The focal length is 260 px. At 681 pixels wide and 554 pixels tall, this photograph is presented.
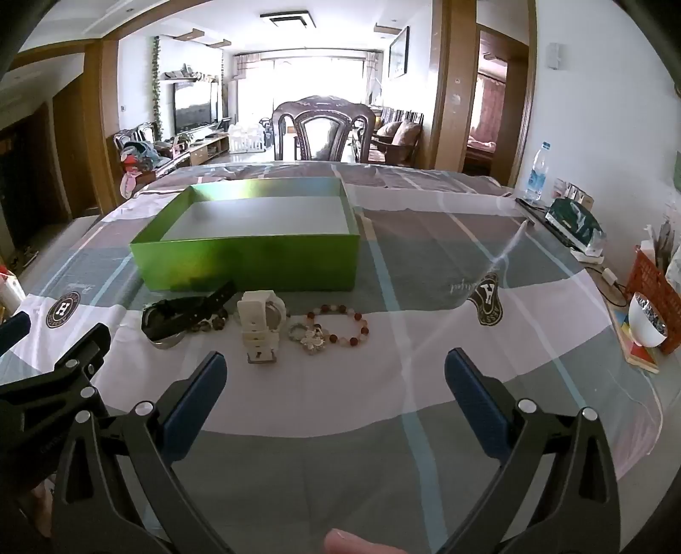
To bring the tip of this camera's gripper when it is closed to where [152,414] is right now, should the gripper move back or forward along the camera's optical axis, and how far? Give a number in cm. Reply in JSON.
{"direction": "back", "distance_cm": 7.2}

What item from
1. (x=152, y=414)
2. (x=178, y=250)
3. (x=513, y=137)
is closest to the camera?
(x=152, y=414)

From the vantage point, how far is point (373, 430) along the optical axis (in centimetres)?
17.9

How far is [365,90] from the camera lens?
15.463ft

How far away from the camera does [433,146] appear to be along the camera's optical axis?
202.6 cm

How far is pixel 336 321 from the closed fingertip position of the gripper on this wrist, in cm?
14.4

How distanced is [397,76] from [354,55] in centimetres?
201.2

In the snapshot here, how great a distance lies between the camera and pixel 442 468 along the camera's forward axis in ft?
0.486

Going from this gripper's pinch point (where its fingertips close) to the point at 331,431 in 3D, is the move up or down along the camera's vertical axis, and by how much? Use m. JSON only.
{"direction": "down", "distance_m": 0.083}

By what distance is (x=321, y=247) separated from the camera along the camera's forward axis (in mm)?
269

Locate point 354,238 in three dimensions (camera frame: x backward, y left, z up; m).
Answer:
(-0.267, -0.019, 0.039)

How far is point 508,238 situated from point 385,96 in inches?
198.18

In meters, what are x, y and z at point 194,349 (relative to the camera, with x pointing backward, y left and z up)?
(-0.228, 0.142, -0.073)

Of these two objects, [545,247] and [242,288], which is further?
[545,247]

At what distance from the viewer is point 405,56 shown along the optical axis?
266.6cm

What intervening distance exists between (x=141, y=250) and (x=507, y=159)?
3581 mm

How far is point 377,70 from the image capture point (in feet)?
14.535

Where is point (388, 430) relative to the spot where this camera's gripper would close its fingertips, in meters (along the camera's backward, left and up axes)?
(-0.050, -0.040, -0.084)

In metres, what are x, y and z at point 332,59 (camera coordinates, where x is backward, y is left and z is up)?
(-4.273, 0.087, 4.752)

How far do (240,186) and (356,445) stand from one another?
0.418 m

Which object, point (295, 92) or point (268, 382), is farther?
point (295, 92)

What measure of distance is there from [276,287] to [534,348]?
0.321m

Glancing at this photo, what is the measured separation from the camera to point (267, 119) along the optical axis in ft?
14.473

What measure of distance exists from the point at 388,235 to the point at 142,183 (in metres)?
3.192

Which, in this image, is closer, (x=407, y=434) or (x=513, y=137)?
(x=407, y=434)

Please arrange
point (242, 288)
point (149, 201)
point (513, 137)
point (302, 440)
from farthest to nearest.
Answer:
point (513, 137)
point (149, 201)
point (242, 288)
point (302, 440)

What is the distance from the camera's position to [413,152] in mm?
2458
